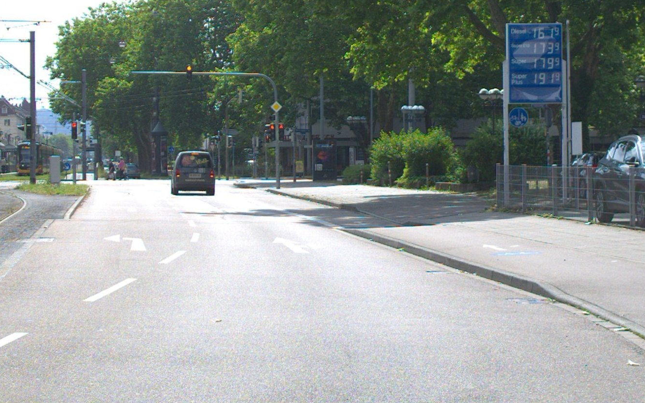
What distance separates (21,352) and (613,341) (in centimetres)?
492

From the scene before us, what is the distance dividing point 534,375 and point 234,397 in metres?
2.41

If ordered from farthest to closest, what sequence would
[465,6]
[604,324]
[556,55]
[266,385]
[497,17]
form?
[497,17]
[465,6]
[556,55]
[604,324]
[266,385]

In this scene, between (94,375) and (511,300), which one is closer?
(94,375)

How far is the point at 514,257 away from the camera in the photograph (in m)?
23.2

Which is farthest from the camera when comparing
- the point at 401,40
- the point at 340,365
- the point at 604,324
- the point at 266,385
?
the point at 401,40

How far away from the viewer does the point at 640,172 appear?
28480 millimetres

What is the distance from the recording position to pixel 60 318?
15114 mm

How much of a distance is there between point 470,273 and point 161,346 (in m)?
9.48

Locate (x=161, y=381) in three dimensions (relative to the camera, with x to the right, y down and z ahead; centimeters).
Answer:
(-109, 121, 1128)

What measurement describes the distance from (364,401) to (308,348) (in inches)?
107

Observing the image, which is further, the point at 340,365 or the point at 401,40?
the point at 401,40

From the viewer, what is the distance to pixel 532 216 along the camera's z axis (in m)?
34.0

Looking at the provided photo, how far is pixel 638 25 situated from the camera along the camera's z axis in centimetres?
5210

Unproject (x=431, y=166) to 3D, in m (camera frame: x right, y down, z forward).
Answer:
(4.56, -1.47, 69.44)

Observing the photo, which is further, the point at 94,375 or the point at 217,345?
the point at 217,345

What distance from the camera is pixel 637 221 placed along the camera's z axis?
28740mm

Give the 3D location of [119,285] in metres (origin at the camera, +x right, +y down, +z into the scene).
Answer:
(-2.33, 0.96, 19.06)

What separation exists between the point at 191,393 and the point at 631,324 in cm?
594

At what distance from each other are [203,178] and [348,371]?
190 ft

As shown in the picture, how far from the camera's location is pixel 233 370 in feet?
39.1

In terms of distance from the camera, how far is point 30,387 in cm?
1088

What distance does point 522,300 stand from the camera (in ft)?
59.6
